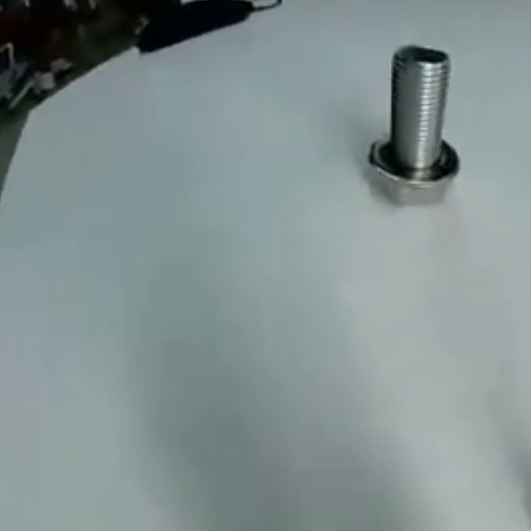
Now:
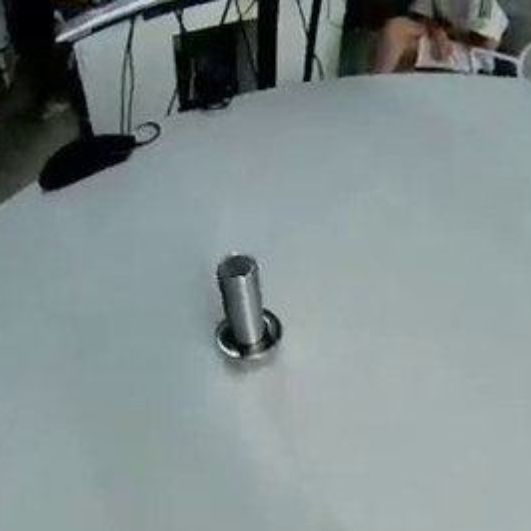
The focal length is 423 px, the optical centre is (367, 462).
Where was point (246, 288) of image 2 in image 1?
[429, 86]
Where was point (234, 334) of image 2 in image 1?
[397, 154]
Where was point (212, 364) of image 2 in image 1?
[361, 194]
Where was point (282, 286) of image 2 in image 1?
[450, 130]
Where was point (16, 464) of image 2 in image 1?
[71, 309]
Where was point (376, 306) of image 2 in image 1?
out of view
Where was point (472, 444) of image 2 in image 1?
out of view
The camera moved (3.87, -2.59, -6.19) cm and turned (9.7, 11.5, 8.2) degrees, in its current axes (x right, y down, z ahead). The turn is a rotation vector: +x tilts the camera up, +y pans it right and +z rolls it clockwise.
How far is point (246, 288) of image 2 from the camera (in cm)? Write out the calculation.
Same point in image 1: (429, 86)
Lens distortion: too large to triangulate
Depth ≈ 17.9 cm
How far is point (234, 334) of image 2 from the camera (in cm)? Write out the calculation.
Same point in image 1: (397, 154)
Lens distortion: too large to triangulate
Depth ≈ 21.1 cm
